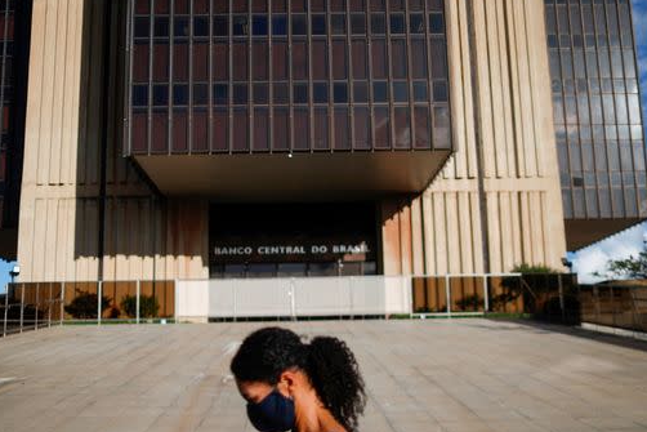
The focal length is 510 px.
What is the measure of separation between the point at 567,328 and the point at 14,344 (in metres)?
18.1

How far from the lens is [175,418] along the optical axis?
7.04 m

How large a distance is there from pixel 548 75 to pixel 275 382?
35.2 m

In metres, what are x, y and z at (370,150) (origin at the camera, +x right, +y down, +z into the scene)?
(2.18, -3.10, 24.77)

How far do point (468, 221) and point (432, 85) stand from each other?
8871 mm

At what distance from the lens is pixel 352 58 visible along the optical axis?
26.2 meters

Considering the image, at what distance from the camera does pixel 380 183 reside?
96.3 ft

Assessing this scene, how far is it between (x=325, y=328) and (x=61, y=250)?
1820 centimetres

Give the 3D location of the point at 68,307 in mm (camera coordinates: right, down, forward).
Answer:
(-14032, 5045, 26650)

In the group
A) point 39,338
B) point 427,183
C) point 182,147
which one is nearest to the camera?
point 39,338

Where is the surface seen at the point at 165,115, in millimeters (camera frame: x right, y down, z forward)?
(-7834, -4934, 24804)

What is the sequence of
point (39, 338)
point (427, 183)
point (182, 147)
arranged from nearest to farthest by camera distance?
point (39, 338), point (182, 147), point (427, 183)

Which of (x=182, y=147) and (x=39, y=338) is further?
(x=182, y=147)

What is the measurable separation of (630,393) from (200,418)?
6.84 metres

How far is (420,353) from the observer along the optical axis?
12723 mm

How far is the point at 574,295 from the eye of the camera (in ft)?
64.7

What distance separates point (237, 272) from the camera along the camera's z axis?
102ft

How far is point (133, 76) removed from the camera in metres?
25.2

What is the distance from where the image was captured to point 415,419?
7.09m

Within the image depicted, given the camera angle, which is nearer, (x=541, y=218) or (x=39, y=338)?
(x=39, y=338)

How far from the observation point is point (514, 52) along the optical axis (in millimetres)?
32858

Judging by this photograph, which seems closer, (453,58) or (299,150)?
(299,150)

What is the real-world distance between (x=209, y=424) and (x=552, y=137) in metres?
30.5
